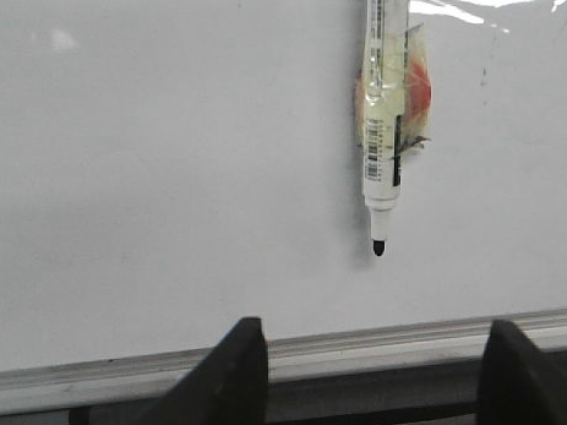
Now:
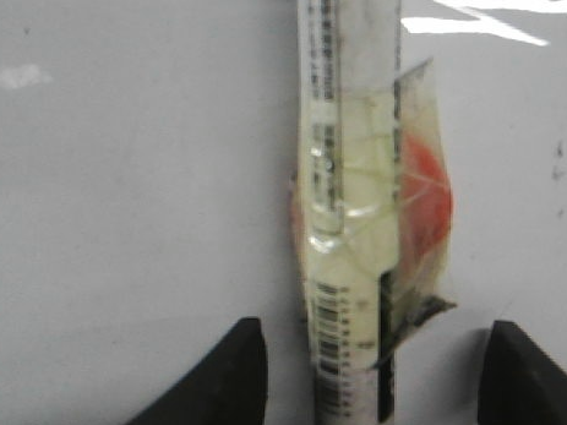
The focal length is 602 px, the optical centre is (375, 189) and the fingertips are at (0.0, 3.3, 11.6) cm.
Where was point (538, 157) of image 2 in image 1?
[473, 75]
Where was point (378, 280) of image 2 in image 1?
[395, 118]
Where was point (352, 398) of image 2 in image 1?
[381, 172]
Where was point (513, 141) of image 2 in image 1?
[461, 66]
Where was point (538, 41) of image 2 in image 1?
[474, 18]
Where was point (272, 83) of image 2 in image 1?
[345, 34]
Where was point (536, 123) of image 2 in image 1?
[473, 58]
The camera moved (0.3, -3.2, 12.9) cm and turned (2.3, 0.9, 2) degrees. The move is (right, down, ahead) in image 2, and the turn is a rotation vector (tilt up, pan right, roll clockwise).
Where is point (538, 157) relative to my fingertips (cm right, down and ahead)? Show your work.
In image 1: (473, 75)
Lens distortion: small
Corrected for the turn = (473, 75) rotated by (-2.3, -0.9, -2) degrees = (459, 97)
Parallax in x = 459 - 538 = -79 px
Pixels from centre = 459 - 375 = 84 px
Depth = (focal length * move right - pixels from centre * move ahead) / parallax = (602 * 0.3 - 84 * 12.9) / (-79) = (180.6 - 1083.6) / (-79) = -903 / (-79) = 11.4 cm
Right of the camera = (x - centre x) * depth / focal length = (538 - 375) * 11.4 / 602 = 3.1 cm
Down from the camera = (y - centre y) * depth / focal length = (157 - 189) * 11.4 / 602 = -0.6 cm
Offset = (right, down, depth) - fingertips = (3.1, -0.6, 11.4) - (0.0, 3.3, 11.6) = (3.1, -3.9, -0.2) cm
Between the fingers? no
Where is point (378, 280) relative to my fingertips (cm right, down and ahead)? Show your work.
In image 1: (395, 118)
Lens distortion: small
Corrected for the turn = (395, 118) rotated by (-2.3, -0.9, -2) degrees = (383, 142)
Parallax in y = 142 - 280 = -138 px
Pixels from centre = 142 - 189 = -47 px
Depth = (focal length * move down - pixels from centre * move ahead) / parallax = (602 * (-3.2) - (-47) * 12.9) / (-138) = (-1926.4 - (-606.3)) / (-138) = -1320.1 / (-138) = 9.6 cm
Right of the camera = (x - centre x) * depth / focal length = (378 - 375) * 9.6 / 602 = 0.0 cm
Down from the camera = (y - centre y) * depth / focal length = (280 - 189) * 9.6 / 602 = 1.5 cm
Offset = (right, down, depth) - fingertips = (0.0, 1.5, 9.6) - (0.0, 3.3, 11.6) = (0.0, -1.8, -2.0) cm
Between the fingers? no
